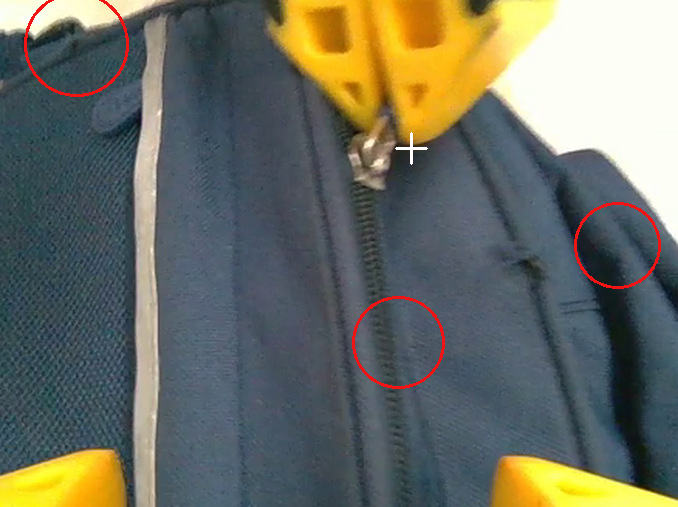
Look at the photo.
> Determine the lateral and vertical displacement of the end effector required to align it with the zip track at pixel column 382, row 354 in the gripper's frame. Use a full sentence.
To aim the arm at the zip track at pixel column 382, row 354, jog it 1.5 cm to the right and 0.1 cm up.
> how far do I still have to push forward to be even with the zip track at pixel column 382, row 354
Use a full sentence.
Projected onto the approach axis, the distance from the fingertips to the zip track at pixel column 382, row 354 comes to 3.4 cm.
